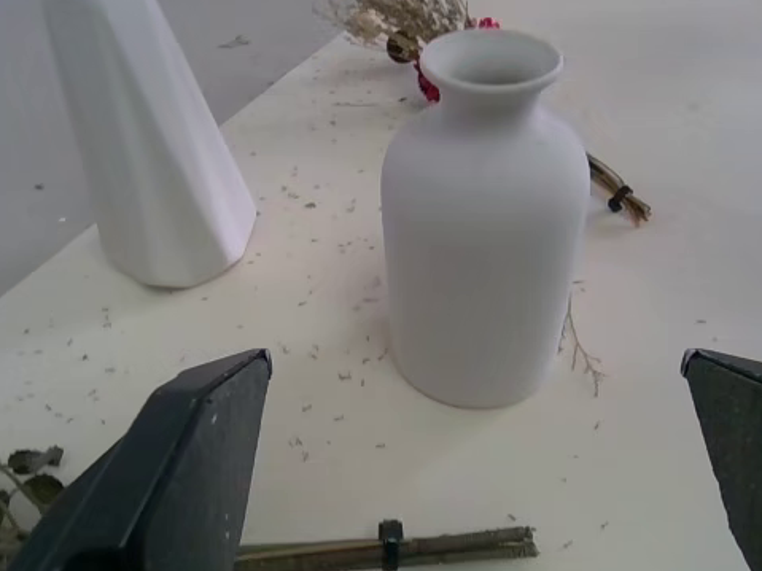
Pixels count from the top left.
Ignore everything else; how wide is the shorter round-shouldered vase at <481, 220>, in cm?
About 7.0 centimeters.
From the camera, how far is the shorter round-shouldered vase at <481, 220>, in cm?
I'd say 20.3 centimeters.
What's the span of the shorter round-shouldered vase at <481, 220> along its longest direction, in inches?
I'd guess 5.6 inches.
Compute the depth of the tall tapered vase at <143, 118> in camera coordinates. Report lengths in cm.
Somewhere near 26.5 centimeters.
